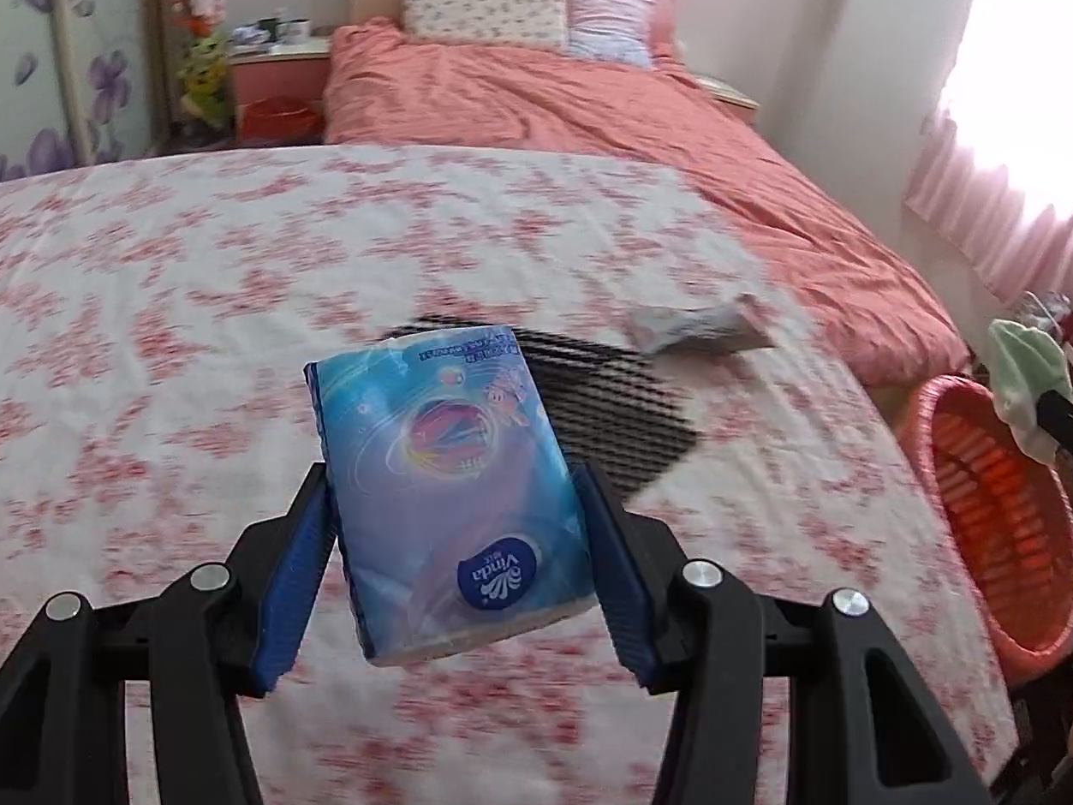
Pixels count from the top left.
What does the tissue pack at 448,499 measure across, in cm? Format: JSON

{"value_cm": 5.2}

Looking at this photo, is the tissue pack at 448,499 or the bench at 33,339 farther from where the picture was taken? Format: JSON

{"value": "bench"}

